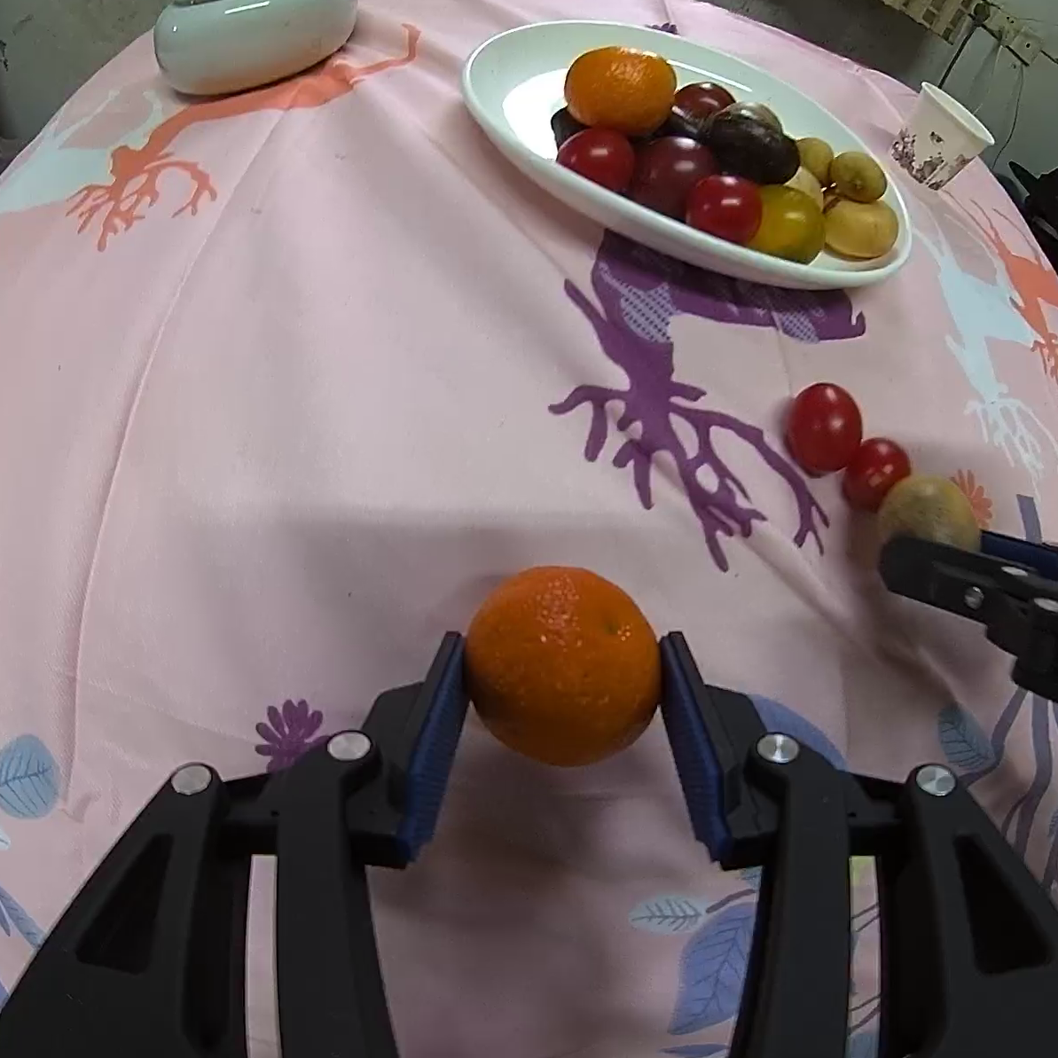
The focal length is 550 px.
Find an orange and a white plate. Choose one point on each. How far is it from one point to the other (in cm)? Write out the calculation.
Orange: at (563, 653), depth ≈ 10.2 cm
White plate: at (514, 76), depth ≈ 23.0 cm
Difference in the image plane ≈ 26.5 cm
Depth difference = 23.0 - 10.2 = 12.8 cm
Total distance = sqrt(difference in the image plane^2 + depth difference^2) = sqrt(26.5^2 + 12.8^2) = 29.4 cm
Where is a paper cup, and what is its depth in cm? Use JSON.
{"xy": [943, 136], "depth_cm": 26.0}
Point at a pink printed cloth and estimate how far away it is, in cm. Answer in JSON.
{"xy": [243, 384], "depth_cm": 15.6}
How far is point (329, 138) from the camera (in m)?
0.205
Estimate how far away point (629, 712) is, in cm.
10.3
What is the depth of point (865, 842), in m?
0.061
